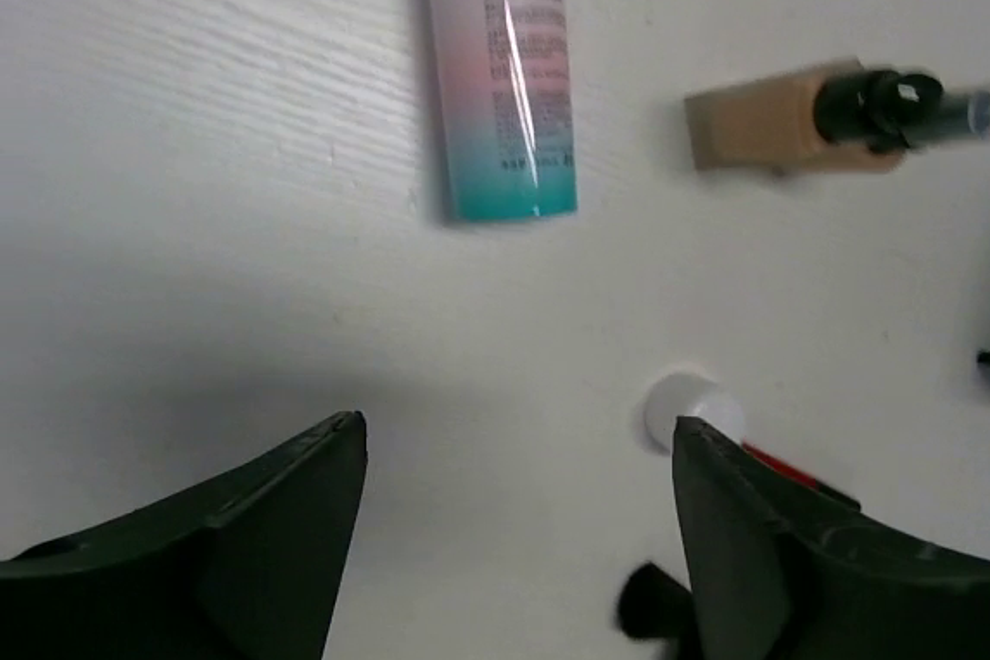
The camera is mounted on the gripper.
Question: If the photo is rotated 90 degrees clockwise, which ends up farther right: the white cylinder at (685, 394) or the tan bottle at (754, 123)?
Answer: the tan bottle

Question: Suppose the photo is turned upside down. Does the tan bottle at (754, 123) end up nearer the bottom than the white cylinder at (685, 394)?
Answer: yes

